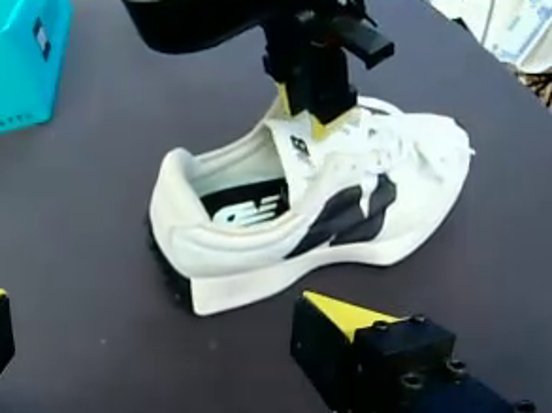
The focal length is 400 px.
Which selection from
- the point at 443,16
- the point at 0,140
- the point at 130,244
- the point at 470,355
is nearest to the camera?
the point at 470,355

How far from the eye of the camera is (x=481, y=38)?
4.308ft

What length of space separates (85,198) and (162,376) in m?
0.196

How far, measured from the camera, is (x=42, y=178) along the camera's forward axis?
14.73 inches

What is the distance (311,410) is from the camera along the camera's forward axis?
25.5 cm

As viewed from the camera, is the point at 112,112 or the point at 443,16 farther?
the point at 443,16

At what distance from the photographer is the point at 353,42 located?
0.164 metres

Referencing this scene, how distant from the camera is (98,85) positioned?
475 mm

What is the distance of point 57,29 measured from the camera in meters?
0.511

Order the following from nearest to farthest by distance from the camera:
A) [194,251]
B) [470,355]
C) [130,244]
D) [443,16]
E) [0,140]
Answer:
[194,251]
[470,355]
[130,244]
[0,140]
[443,16]

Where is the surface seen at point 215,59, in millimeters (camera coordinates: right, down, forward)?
(-76, -196, 505)

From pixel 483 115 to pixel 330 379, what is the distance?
17.52 inches

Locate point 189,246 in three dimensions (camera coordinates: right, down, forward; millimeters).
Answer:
(-53, 25, 242)

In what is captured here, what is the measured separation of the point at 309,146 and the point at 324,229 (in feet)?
0.182

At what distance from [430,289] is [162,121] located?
32.9 centimetres

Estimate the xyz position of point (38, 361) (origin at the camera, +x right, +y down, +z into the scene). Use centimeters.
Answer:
(-17.5, 13.0, 25.8)

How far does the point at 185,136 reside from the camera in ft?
1.360

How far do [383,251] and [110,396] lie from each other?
0.229 m

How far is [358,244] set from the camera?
0.297 metres

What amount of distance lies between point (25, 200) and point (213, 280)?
0.233m

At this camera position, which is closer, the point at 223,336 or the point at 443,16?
the point at 223,336

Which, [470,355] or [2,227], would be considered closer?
[470,355]

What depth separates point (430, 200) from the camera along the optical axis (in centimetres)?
30.3
